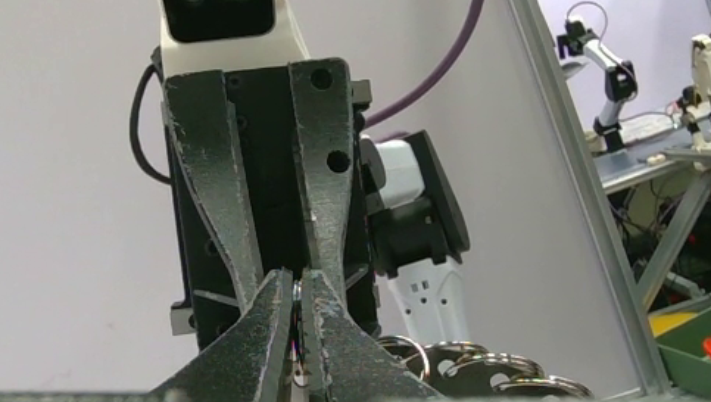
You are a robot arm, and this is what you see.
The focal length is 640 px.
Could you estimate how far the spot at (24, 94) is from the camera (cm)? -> approximately 79.1 centimeters
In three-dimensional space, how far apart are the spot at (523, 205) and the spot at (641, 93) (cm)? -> approximately 197.6 centimeters
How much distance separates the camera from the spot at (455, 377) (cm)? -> approximately 53.8 centimeters
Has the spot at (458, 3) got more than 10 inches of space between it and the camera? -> yes
